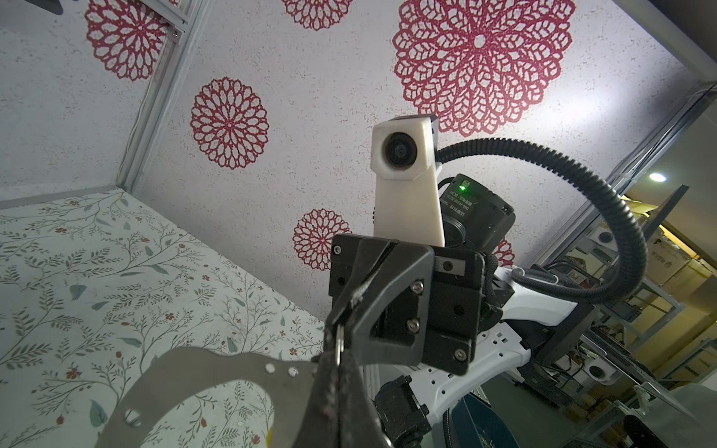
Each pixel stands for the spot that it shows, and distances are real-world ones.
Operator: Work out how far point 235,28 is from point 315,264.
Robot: About 0.587 metres.
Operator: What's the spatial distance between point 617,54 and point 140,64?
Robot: About 1.052 metres.
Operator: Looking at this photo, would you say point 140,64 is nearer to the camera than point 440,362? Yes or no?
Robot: No.
